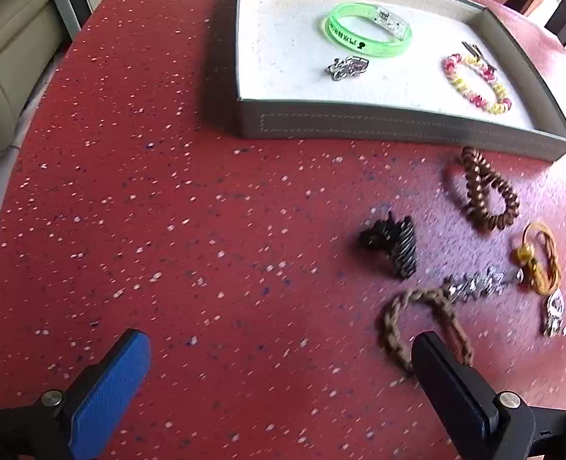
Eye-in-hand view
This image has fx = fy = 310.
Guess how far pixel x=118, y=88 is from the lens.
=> About 204 mm.
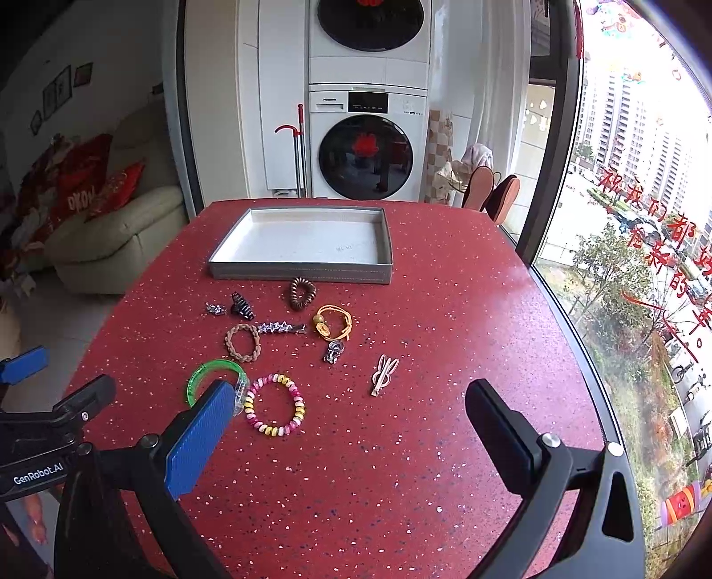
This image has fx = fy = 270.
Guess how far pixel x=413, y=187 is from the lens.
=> About 1402 mm.
